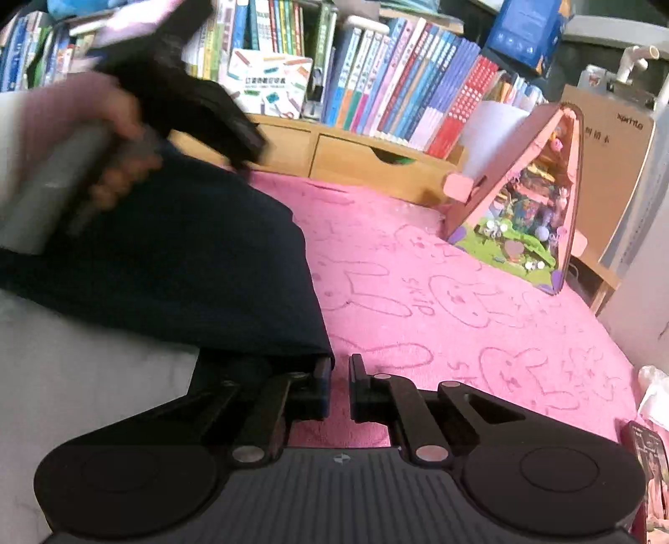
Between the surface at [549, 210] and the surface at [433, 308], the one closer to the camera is the surface at [433, 308].
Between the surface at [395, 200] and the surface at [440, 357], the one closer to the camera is the surface at [440, 357].
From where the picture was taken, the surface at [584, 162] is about 35 centimetres away.
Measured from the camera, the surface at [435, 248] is 36 centimetres away.
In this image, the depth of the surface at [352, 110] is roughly 41 centimetres.
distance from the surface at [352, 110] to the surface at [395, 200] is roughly 15 centimetres
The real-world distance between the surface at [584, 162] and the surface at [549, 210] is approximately 15 centimetres.
